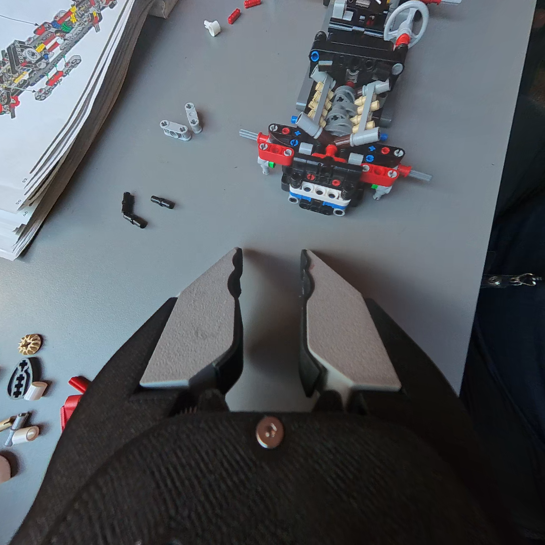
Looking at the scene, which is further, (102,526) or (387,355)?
(387,355)

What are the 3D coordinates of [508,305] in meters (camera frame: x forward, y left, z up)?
(0.192, -0.198, -0.028)

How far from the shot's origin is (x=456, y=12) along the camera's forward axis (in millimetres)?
204

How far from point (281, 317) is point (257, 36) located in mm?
250

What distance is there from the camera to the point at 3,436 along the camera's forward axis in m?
0.133

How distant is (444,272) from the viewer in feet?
0.487

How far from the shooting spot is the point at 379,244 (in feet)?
0.509

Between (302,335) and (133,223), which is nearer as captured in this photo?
(302,335)

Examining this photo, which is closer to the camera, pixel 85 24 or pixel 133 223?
pixel 133 223

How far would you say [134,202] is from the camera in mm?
170

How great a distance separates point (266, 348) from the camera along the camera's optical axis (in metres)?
0.141

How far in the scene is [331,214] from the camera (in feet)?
0.526

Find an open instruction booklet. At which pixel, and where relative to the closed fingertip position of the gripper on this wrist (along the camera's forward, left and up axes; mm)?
(44, 88), offset (30, 181, 131)

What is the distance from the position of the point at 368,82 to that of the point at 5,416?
304 mm

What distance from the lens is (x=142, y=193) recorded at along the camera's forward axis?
0.172 metres

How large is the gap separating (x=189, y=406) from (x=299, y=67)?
0.838 feet

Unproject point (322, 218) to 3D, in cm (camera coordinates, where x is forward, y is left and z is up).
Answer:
(16.2, -3.5, 3.8)

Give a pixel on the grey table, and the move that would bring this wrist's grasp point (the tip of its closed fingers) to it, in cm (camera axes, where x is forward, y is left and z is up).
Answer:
(236,73), offset (4.5, 3.1, 15.6)
